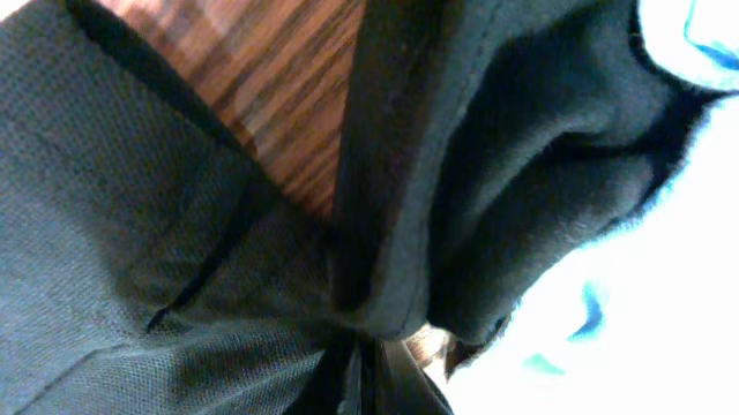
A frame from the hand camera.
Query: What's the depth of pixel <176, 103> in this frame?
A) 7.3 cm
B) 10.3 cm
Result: A
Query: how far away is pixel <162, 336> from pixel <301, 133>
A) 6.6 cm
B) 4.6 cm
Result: A
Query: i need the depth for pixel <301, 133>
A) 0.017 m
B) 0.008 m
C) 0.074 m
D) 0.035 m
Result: C
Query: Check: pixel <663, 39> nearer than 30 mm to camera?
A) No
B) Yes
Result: A
